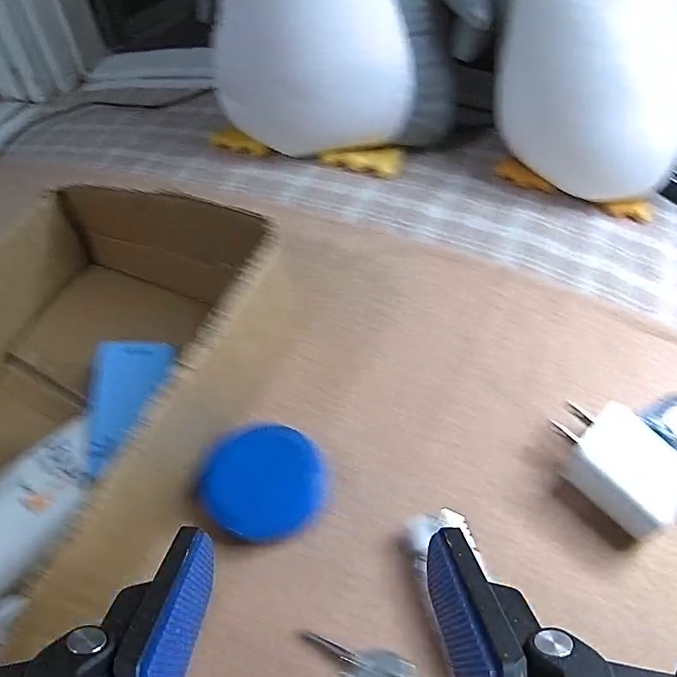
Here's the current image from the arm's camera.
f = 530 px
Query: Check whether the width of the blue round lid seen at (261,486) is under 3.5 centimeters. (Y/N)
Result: N
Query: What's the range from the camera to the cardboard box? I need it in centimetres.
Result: Approximately 30.7 centimeters.
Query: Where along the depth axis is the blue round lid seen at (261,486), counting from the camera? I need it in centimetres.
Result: Approximately 20.7 centimeters.
